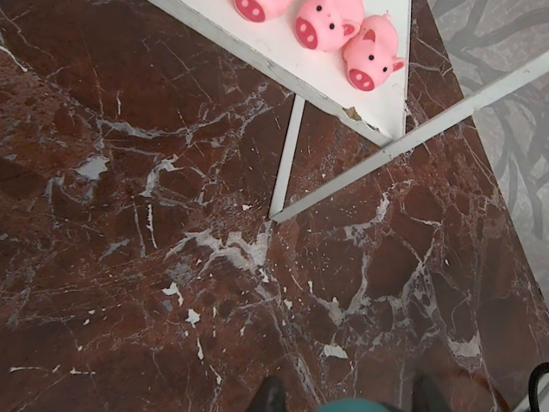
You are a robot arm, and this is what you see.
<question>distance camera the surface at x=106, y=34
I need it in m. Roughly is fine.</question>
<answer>0.36 metres.</answer>
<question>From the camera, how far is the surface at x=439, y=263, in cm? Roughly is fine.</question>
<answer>48 centimetres.</answer>
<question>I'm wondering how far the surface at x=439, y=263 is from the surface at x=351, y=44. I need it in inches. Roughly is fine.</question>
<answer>13 inches.</answer>
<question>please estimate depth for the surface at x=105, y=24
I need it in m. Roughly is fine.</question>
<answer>0.36 metres.</answer>
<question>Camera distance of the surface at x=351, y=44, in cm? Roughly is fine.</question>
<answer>23 centimetres.</answer>
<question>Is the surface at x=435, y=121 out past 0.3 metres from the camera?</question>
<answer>No.</answer>
